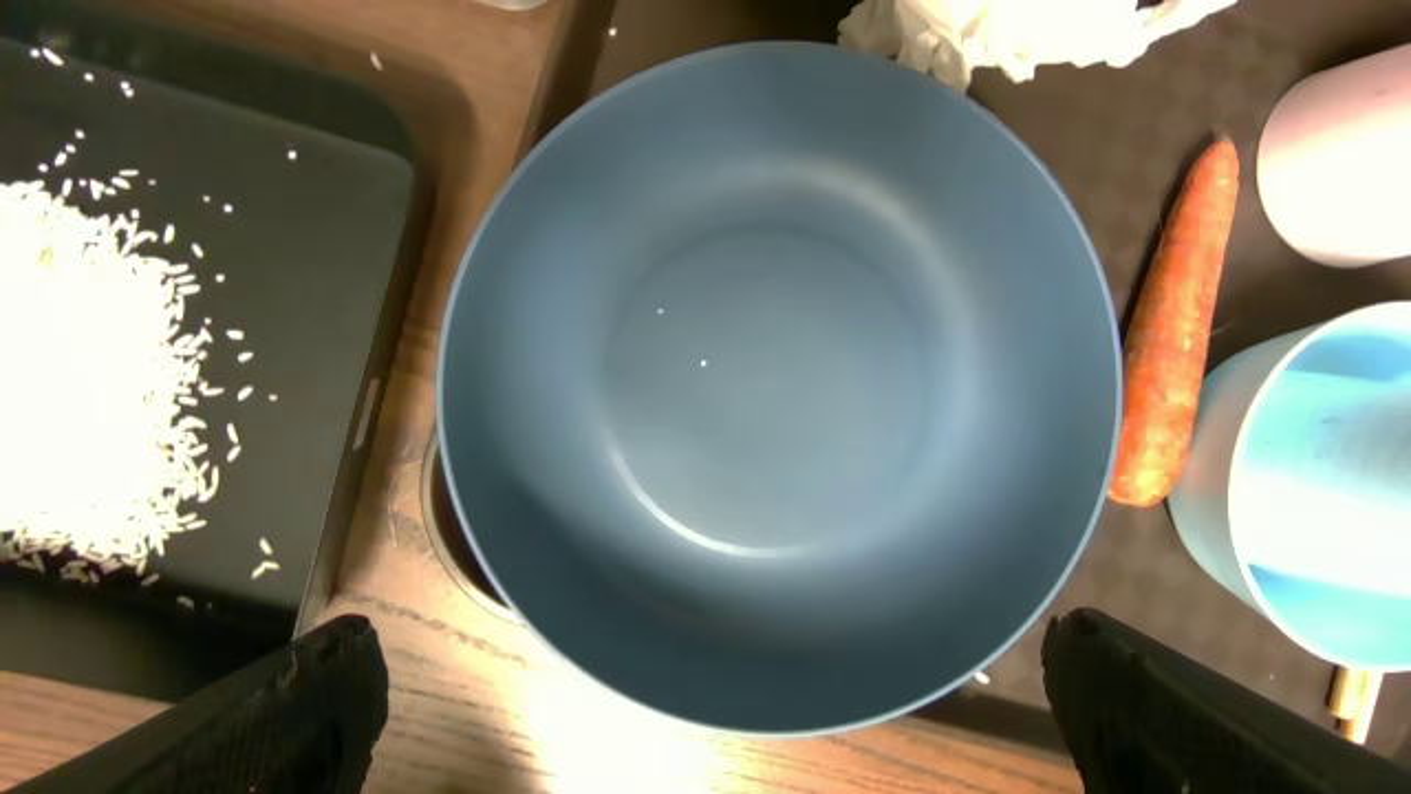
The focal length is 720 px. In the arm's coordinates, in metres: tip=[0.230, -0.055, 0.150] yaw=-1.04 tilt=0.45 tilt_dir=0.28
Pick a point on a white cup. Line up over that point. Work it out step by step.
White cup: pixel (1348, 129)
Spot straight below the gripper: (655, 484)
Gap right in the picture ≈ 0.229 m
Gap up in the picture ≈ 0.123 m
Picture right, in the arm's axes = (cos(yaw), sin(yaw)) = (cos(-1.04), sin(-1.04)) = (0.506, -0.862)
Picture up, in the arm's axes = (-sin(yaw), cos(yaw)) = (0.862, 0.506)
Move = gap right × picture right + gap up × picture up = 0.229 × (0.506, -0.862) + 0.123 × (0.862, 0.506) = (0.222, -0.135) m
Goal = tip + move = (0.230, -0.055) + (0.222, -0.135) = (0.452, -0.190) m
Distance to move = √(0.222² + (-0.135)²) = 0.260 m
Already lined up (within 0.02 m)? 0.260 ≥ 0.02, so no
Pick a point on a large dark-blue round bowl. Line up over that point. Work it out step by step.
Large dark-blue round bowl: pixel (770, 378)
Spot straight below the gripper: (655, 484)
Gap right in the picture ≈ 0.040 m
Gap up in the picture ≈ 0.037 m
Picture right, in the arm's axes = (cos(yaw), sin(yaw)) = (cos(-1.04), sin(-1.04)) = (0.506, -0.862)
Picture up, in the arm's axes = (-sin(yaw), cos(yaw)) = (0.862, 0.506)
Move = gap right × picture right + gap up × picture up = 0.040 × (0.506, -0.862) + 0.037 × (0.862, 0.506) = (0.052, -0.016) m
Goal = tip + move = (0.230, -0.055) + (0.052, -0.016) = (0.282, -0.071) m
Distance to move = √(0.052² + (-0.016)²) = 0.054 m
Already lined up (within 0.02 m)? 0.054 ≥ 0.02, so no
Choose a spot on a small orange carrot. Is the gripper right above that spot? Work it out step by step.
Small orange carrot: pixel (1165, 320)
Spot straight below the gripper: (655, 484)
Gap right in the picture ≈ 0.175 m
Gap up in the picture ≈ 0.059 m
Picture right, in the arm's axes = (cos(yaw), sin(yaw)) = (cos(-1.04), sin(-1.04)) = (0.506, -0.862)
Picture up, in the arm's axes = (-sin(yaw), cos(yaw)) = (0.862, 0.506)
Move = gap right × picture right + gap up × picture up = 0.175 × (0.506, -0.862) + 0.059 × (0.862, 0.506) = (0.139, -0.121) m
Goal = tip + move = (0.230, -0.055) + (0.139, -0.121) = (0.369, -0.176) m
Distance to move = √(0.139² + (-0.121)²) = 0.184 m
Lined up (within 0.02 m)? 0.184 ≥ 0.02, so no
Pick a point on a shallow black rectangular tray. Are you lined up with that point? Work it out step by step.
Shallow black rectangular tray: pixel (309, 243)
Spot straight below the gripper: (655, 484)
Gap right in the picture ≈ -0.115 m
Gap up in the picture ≈ 0.080 m
Picture right, in the arm's axes = (cos(yaw), sin(yaw)) = (cos(-1.04), sin(-1.04)) = (0.506, -0.862)
Picture up, in the arm's axes = (-sin(yaw), cos(yaw)) = (0.862, 0.506)
Move = gap right × picture right + gap up × picture up = -0.115 × (0.506, -0.862) + 0.080 × (0.862, 0.506) = (0.011, 0.140) m
Goal = tip + move = (0.230, -0.055) + (0.011, 0.140) = (0.241, 0.085) m
Distance to move = √(0.011² + 0.140²) = 0.140 m
Lined up (within 0.02 m)? 0.140 ≥ 0.02, so no
